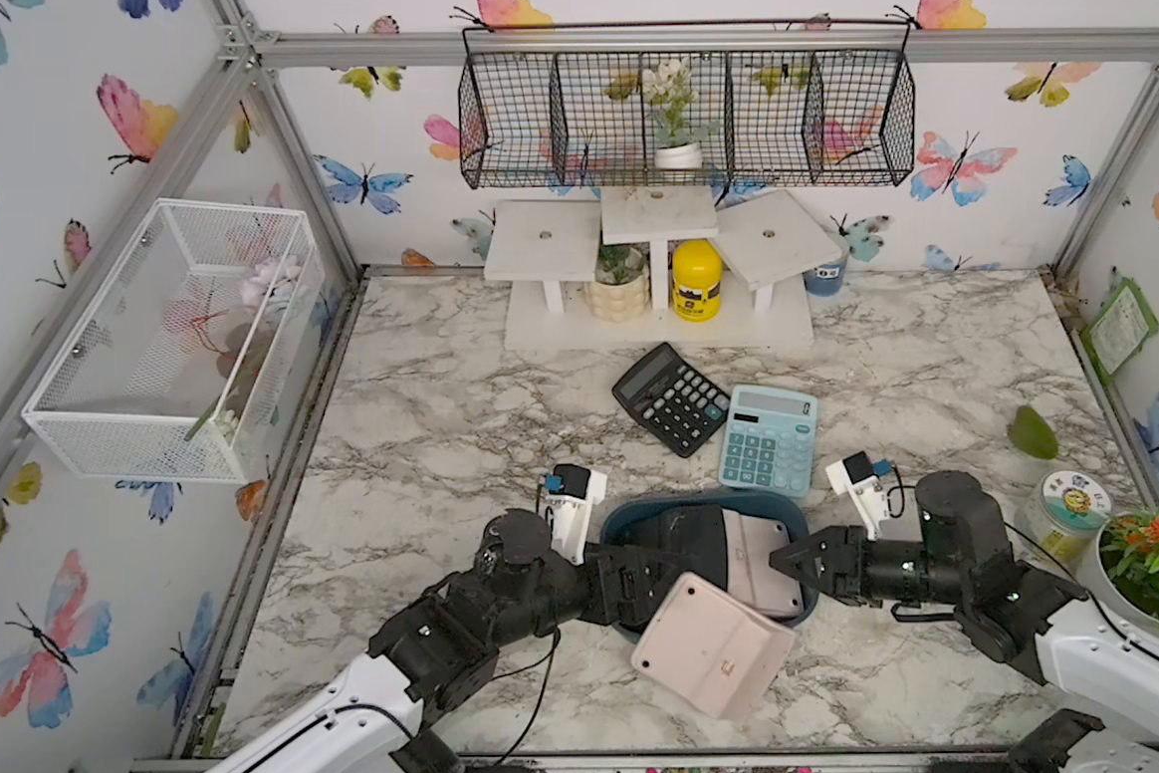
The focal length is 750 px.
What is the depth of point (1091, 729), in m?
0.655
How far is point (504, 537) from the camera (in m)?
0.616
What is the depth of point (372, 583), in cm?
90.6
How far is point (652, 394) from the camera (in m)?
1.045
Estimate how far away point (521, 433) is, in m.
1.039
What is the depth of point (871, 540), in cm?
73.6
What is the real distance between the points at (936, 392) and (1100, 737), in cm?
51.3
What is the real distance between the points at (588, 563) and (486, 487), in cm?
33.5
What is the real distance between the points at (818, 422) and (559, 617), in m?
0.496
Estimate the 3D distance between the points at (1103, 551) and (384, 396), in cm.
93.3
